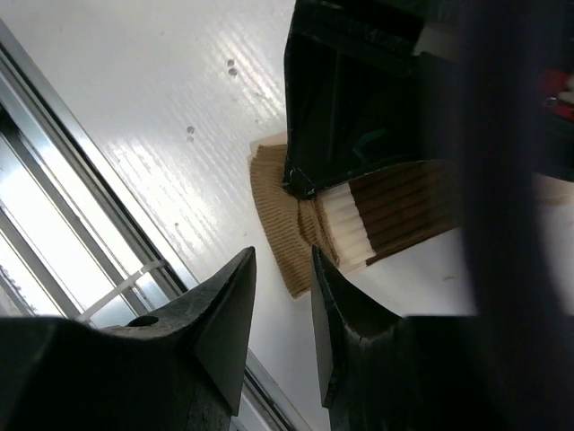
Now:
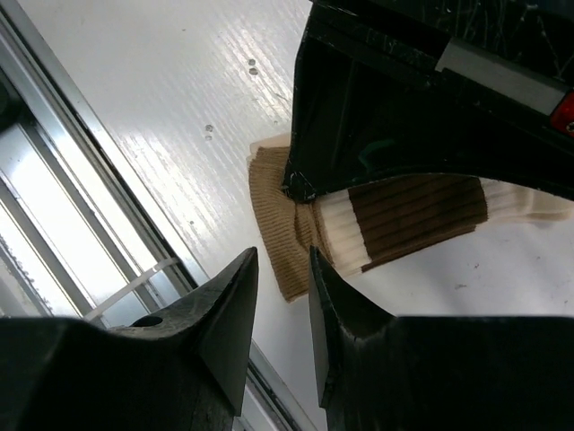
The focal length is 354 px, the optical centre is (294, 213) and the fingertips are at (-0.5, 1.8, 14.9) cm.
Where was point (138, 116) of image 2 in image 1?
[120, 121]
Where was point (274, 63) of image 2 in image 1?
[253, 62]
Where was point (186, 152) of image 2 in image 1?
[169, 154]
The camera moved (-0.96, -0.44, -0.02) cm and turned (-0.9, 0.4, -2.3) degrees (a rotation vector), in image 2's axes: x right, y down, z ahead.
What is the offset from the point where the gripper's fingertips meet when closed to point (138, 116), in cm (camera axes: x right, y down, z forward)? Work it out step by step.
In image 1: (120, 121)
Lens distortion: small
Corrected for the turn = (120, 121) rotated by (0.9, -0.4, 2.3) degrees = (120, 108)
Disparity in x = 120 - 138 = -18 px
Pixels from centre = 120 - 294 = -174 px
Depth = (focal length × move right - pixels from centre × move ahead) / disparity = (354 × (-0.96) - (-174) × (-0.02)) / (-18) = (-339.84 - 3.48) / (-18) = -343.32 / (-18) = 19.1 cm
Right of the camera = (x - centre x) × depth / focal length = (138 - 294) × 19.1 / 354 = -8.4 cm
Down from the camera = (y - centre y) × depth / focal length = (116 - 213) × 19.1 / 354 = -5.2 cm
Offset = (right, down, depth) - fingertips = (-8.4, -5.2, 19.1) - (-0.5, 1.8, 14.9) = (-7.9, -7.0, 4.2) cm
Between the fingers? no
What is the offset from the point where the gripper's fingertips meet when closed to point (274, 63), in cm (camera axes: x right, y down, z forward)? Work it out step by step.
In image 1: (253, 62)
Lens distortion: small
Corrected for the turn = (253, 62) rotated by (0.9, -0.4, 2.3) degrees = (256, 54)
Disparity in x = 256 - 274 = -18 px
Pixels from centre = 256 - 294 = -38 px
Depth = (focal length × move right - pixels from centre × move ahead) / disparity = (354 × (-0.96) - (-38) × (-0.02)) / (-18) = (-339.84 - 0.76) / (-18) = -340.6 / (-18) = 18.9 cm
Right of the camera = (x - centre x) × depth / focal length = (274 - 294) × 18.9 / 354 = -1.1 cm
Down from the camera = (y - centre y) × depth / focal length = (63 - 213) × 18.9 / 354 = -8.0 cm
Offset = (right, down, depth) - fingertips = (-1.1, -8.0, 18.9) - (-0.5, 1.8, 14.9) = (-0.6, -9.8, 4.0) cm
Between the fingers? no
